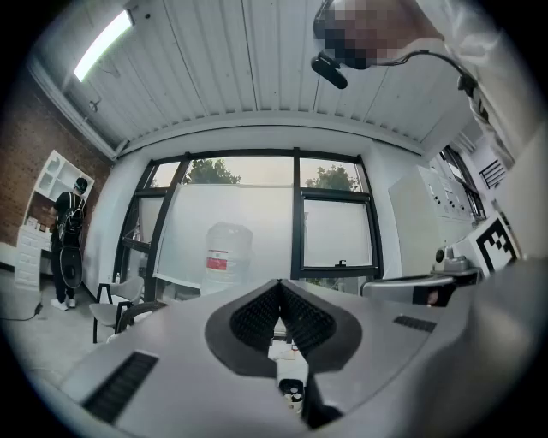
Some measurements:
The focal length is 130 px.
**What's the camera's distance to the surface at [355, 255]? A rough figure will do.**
approximately 1.18 m

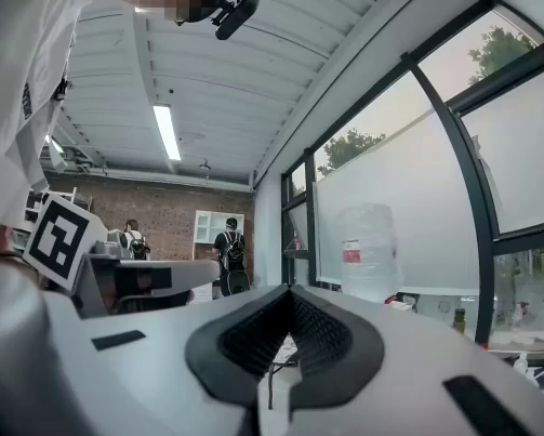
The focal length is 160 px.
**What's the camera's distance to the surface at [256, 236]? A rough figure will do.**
approximately 3.41 m

